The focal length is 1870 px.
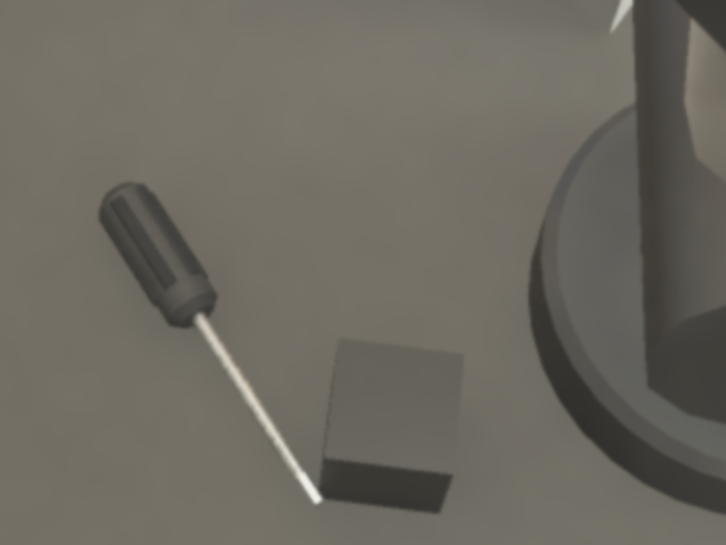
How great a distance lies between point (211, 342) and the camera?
562 mm

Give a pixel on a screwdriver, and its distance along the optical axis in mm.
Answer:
(184, 296), 561 mm

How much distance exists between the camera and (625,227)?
56.2cm

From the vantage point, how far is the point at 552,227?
562mm

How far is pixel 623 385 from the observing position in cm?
54.0

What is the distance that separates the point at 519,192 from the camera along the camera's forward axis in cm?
60.4
